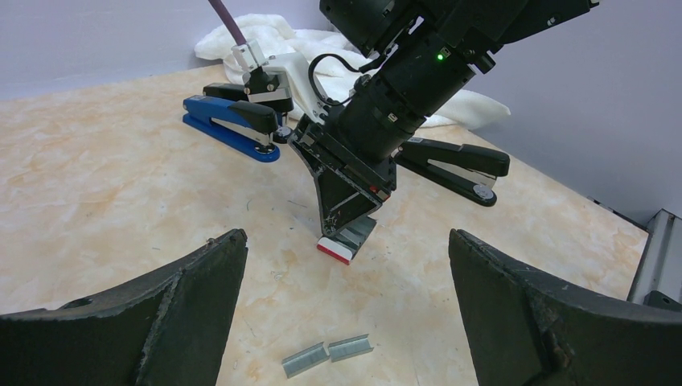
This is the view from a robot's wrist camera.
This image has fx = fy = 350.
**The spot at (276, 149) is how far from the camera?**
About 46.6 centimeters.

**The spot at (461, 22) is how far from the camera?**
About 21.5 centimeters.

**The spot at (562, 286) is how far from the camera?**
About 8.7 centimeters.

